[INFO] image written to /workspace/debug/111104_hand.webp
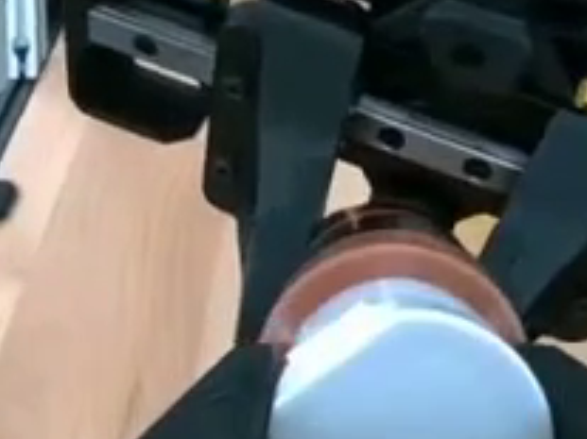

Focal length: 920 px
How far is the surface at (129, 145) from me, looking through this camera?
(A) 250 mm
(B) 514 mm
B
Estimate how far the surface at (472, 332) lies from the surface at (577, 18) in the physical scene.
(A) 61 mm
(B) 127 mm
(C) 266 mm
B
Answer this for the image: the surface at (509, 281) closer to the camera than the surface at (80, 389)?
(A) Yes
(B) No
A
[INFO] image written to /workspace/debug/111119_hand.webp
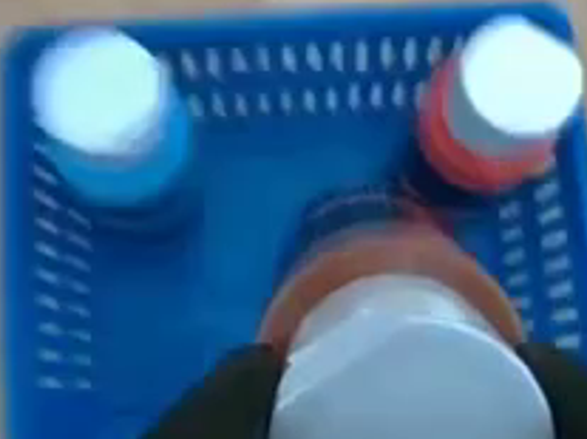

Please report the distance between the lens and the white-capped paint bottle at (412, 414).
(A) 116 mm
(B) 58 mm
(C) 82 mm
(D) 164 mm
C
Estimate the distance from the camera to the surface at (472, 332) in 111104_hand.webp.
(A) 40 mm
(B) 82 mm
B
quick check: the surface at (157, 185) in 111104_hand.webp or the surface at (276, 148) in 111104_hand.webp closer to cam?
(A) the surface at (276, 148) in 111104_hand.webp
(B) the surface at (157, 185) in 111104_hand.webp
A
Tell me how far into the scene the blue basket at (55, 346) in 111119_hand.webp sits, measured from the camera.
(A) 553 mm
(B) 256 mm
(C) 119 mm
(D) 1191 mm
B
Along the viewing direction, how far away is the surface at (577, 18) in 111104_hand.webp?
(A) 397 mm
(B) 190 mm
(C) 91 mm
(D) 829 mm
B
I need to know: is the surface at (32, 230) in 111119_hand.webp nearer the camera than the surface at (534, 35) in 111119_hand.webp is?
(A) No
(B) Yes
A
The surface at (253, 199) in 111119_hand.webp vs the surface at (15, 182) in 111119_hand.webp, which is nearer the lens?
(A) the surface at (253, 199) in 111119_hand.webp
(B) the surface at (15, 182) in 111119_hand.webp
B
